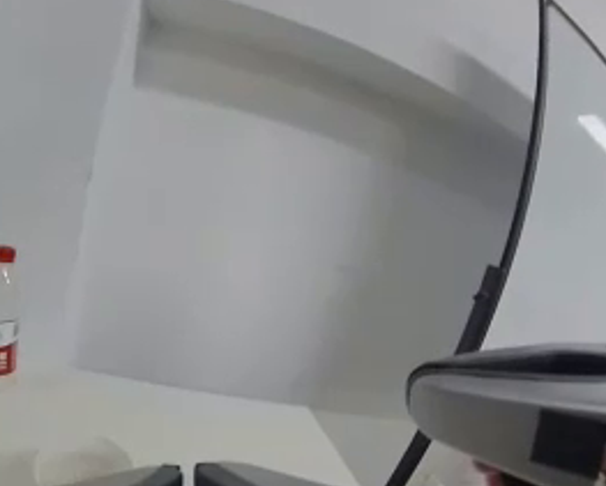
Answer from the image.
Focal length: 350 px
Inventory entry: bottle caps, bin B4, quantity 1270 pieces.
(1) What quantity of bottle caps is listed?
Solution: The entry lists 1270 pieces.
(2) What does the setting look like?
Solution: It is a plain, pale area with a whitish surface and a recessed white wall or panel.
(3) Of point (155, 307) and point (434, 148), which lies nearer to the camera?
Solution: Point (155, 307).
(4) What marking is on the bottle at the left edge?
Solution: It has a red and white label.
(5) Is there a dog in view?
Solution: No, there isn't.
